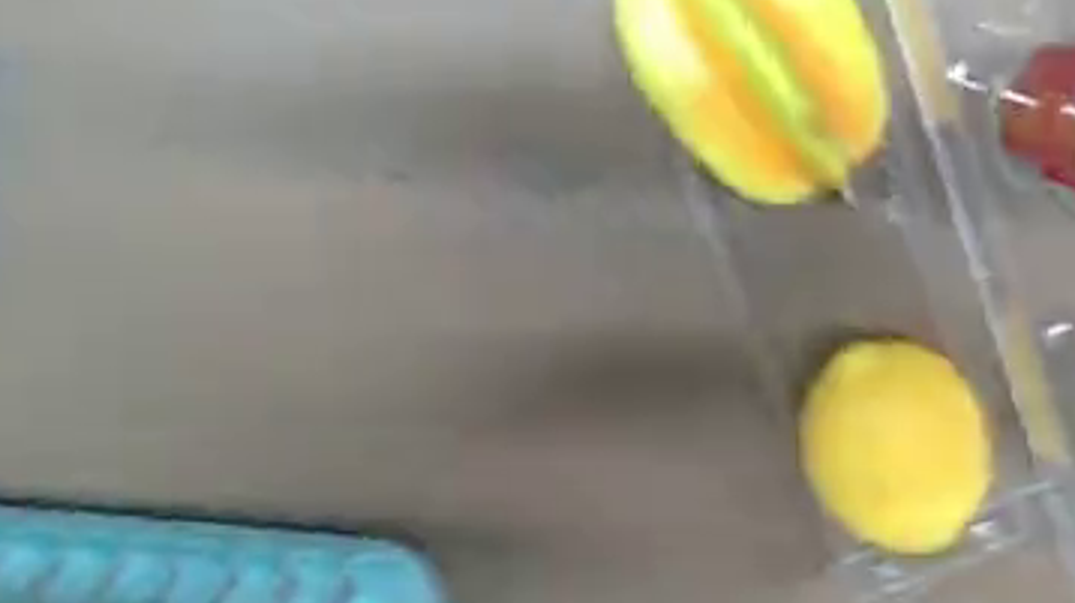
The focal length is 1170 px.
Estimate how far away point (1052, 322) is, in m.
0.455
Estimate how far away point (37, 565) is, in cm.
37.8
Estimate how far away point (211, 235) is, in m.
0.415
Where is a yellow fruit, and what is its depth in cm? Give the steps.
Position in the image: (896, 439)
Edge pixels: (805, 399), (987, 491)
Span in the image = √((987 - 805)² + (491 - 399)²) = 204 px
Physical span ≈ 7.2 cm
Distance = focal length × physical span / span in the image = 1170 × 7.2 / 204 = 41.3 cm
